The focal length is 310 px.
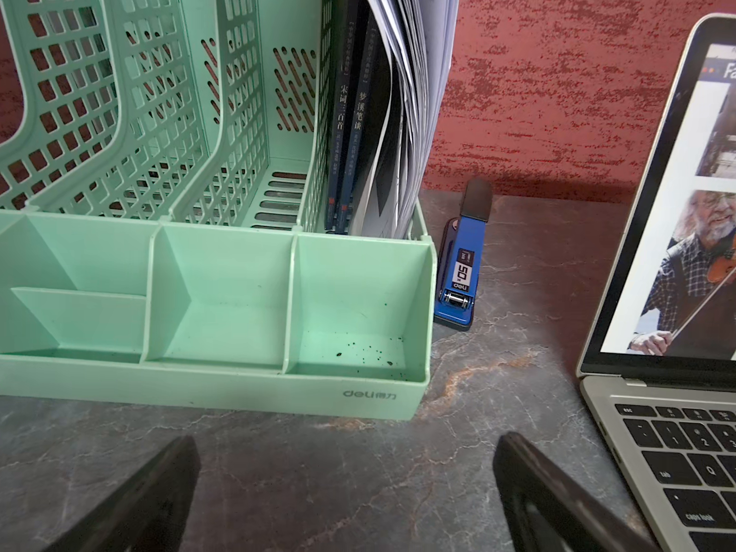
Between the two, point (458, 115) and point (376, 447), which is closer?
point (376, 447)

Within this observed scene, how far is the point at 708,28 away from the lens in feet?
0.572

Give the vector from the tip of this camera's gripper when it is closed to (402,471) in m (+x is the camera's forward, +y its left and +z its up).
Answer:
(0.089, -0.026, -0.057)

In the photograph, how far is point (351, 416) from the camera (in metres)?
0.202

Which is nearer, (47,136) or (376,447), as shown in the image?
(376,447)

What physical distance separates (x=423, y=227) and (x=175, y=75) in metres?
0.315

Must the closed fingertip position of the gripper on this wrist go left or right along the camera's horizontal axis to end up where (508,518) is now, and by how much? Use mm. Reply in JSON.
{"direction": "right", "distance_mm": 46}

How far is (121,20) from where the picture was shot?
23.8cm

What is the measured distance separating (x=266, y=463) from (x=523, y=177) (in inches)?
18.09

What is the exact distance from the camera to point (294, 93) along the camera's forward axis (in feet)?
1.203

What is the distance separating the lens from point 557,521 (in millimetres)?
73

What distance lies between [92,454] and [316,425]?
0.128 metres

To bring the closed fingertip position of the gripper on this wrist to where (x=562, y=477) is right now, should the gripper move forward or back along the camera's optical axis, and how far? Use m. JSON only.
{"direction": "back", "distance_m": 0.018}

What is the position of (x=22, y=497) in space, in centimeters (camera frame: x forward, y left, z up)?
(15.0, 18.1, -10.8)

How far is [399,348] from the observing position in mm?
239

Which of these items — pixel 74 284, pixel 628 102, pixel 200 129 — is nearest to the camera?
pixel 74 284

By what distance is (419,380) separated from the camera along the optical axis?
0.626ft

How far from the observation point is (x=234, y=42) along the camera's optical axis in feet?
0.888

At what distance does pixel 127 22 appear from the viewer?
0.245 m

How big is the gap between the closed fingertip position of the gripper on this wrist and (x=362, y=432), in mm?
109

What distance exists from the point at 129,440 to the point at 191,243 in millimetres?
116

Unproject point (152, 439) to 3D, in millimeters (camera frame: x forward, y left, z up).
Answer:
(177, 129, -91)

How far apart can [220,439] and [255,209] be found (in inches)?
9.16

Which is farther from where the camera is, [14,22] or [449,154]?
[449,154]

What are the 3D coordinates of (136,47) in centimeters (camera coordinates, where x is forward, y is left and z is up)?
(25.5, 20.3, 18.7)

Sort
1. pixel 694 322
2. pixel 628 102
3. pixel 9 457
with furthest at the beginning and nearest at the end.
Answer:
pixel 628 102, pixel 694 322, pixel 9 457

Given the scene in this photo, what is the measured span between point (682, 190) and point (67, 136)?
1.622 ft
